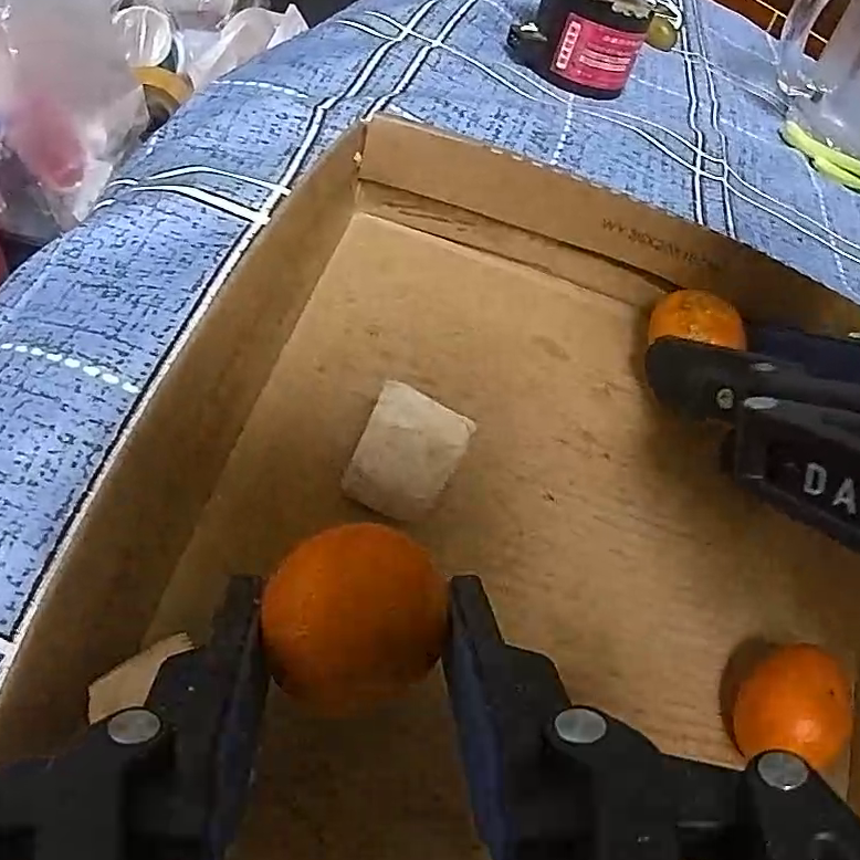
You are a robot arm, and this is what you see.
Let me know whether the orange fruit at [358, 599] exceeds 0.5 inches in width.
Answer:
yes
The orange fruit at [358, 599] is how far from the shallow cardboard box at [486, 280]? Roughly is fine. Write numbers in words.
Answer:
five inches
